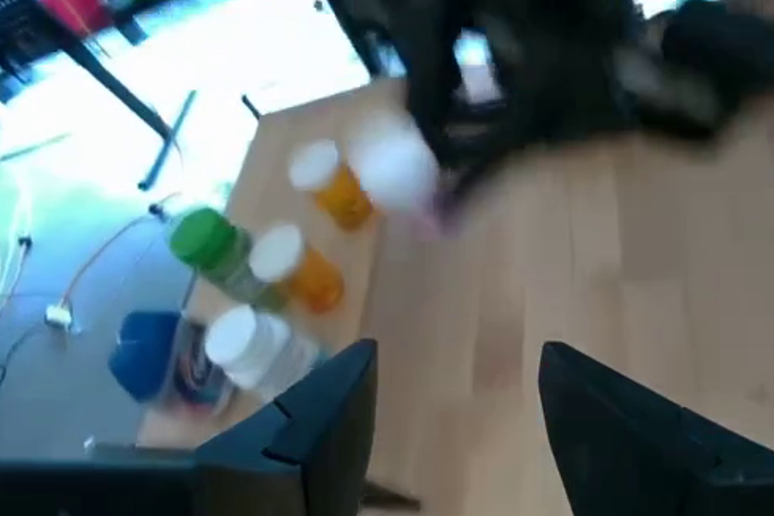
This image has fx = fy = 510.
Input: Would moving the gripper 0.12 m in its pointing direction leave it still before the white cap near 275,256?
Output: yes
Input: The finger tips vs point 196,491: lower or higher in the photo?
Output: higher
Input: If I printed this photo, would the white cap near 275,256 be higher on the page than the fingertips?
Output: yes
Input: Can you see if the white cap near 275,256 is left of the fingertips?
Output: yes
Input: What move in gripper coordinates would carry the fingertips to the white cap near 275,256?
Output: left: 0.109 m, then down: 0.054 m, then forward: 0.246 m
